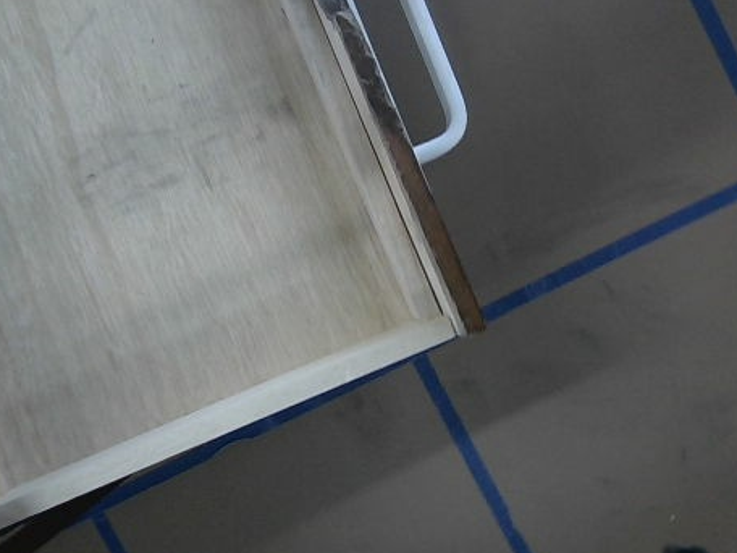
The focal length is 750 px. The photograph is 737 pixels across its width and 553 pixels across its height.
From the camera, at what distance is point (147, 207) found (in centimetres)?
36.9

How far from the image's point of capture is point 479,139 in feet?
1.463

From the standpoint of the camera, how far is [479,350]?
45.5 centimetres

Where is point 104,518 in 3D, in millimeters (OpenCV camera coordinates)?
(-174, 159, 492)

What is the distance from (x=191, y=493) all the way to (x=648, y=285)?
31.5cm

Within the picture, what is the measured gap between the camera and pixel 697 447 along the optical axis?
1.455 ft

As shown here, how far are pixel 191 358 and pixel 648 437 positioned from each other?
0.897 ft

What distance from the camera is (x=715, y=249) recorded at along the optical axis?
1.425ft

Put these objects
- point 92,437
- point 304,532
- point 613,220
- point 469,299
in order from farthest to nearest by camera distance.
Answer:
1. point 304,532
2. point 613,220
3. point 92,437
4. point 469,299

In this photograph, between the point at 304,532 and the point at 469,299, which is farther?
the point at 304,532

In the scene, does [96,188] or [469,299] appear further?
[96,188]

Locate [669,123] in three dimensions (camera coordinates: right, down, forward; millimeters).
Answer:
(175, -89, 433)

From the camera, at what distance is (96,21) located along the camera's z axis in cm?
37.0

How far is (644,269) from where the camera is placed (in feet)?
1.443

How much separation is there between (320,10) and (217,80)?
0.227 ft

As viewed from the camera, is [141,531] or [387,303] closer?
[387,303]

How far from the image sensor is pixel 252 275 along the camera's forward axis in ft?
1.233

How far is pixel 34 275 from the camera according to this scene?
361 mm

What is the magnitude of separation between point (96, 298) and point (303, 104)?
141 mm

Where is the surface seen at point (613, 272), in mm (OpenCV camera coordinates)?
(145, -2, 442)

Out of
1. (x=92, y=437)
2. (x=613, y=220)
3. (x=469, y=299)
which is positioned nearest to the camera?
(x=469, y=299)

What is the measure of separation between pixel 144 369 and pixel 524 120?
10.07 inches

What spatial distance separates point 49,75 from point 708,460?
0.422 meters
